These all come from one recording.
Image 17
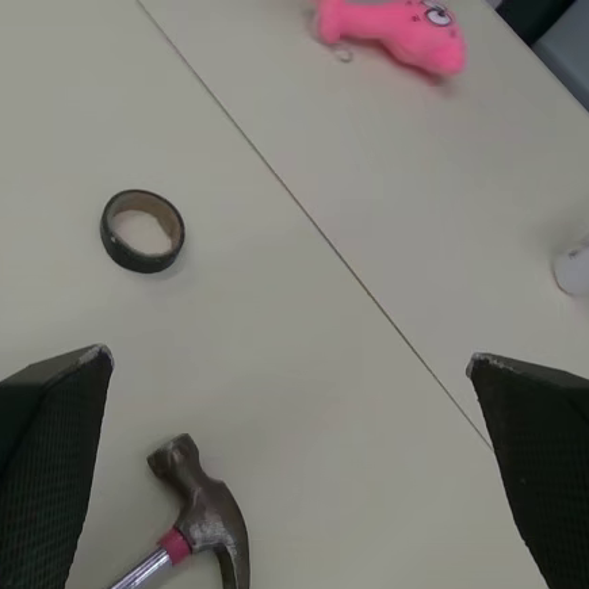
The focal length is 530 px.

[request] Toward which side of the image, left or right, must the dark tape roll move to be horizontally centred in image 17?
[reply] right
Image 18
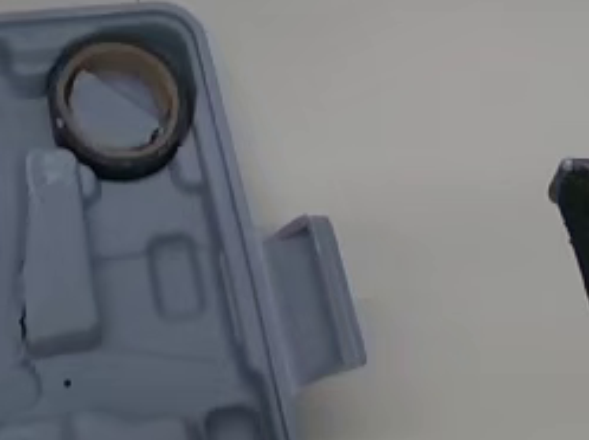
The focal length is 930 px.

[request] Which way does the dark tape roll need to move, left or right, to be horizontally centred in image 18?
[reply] right
